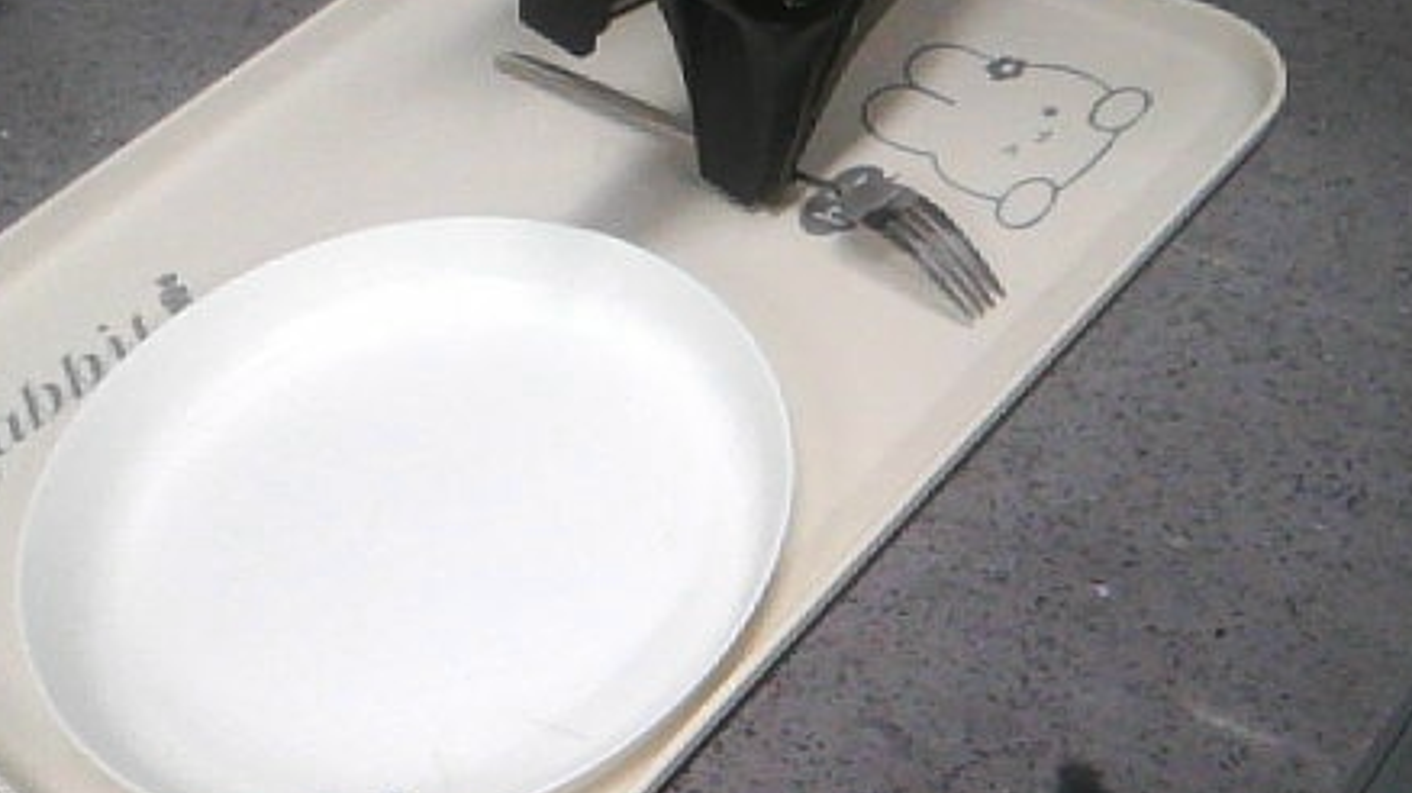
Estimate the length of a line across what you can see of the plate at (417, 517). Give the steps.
True size ≈ 18.1 cm
Edges: (27, 527), (784, 527)
Size in pixels = 784 - 27 = 757 px
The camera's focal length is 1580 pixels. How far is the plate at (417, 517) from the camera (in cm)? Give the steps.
Distance = focal length * true size / size in pixels = 1580 * 18.1 / 757 = 37.8 cm
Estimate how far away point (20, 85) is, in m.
0.517
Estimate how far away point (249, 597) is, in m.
0.380
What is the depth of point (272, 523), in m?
0.393
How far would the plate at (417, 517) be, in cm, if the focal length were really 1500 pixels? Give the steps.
Distance = focal length * true size / size in pixels = 1500 * 18.1 / 757 = 35.9 cm
